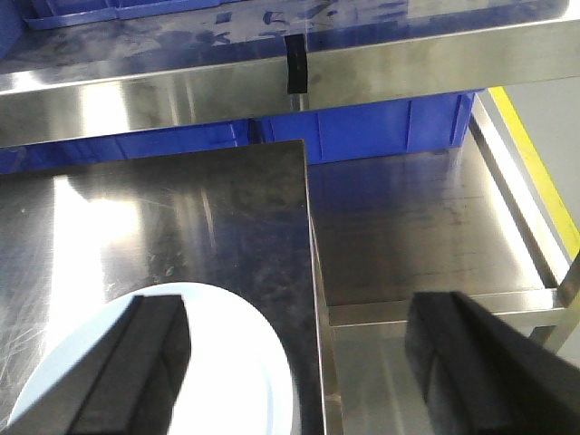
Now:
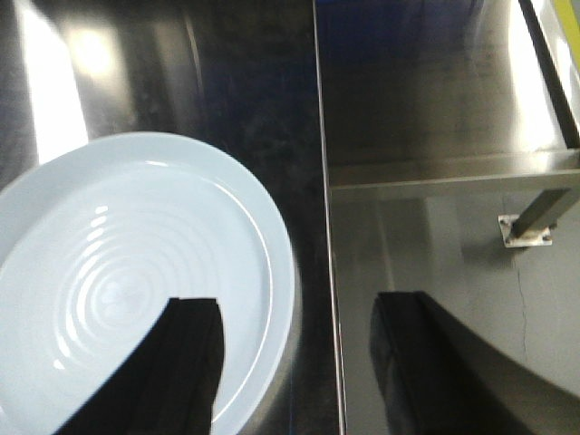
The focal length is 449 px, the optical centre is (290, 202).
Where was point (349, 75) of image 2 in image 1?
[344, 223]
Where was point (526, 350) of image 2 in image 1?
out of view
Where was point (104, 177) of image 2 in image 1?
hidden
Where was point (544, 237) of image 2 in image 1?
hidden
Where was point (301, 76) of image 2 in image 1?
[297, 236]
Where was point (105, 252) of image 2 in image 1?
hidden
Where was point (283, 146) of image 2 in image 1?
[284, 290]
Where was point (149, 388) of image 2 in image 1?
on the gripper
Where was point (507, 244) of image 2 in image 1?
hidden
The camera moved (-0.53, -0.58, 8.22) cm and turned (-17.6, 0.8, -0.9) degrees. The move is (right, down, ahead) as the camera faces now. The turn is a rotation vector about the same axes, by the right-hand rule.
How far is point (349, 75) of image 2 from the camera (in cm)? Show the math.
In image 1: (344, 223)
Lens distortion: small
Corrected for the turn = (344, 223) rotated by (17.6, -0.8, 0.9) degrees = (340, 83)
Disparity in x = 340 - 349 = -9 px, too small to triangulate
Depth by eye ≈ 84.6 cm
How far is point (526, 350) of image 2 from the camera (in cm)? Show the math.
In image 1: out of view, so can't triangulate
Depth by eye ≈ 96.2 cm
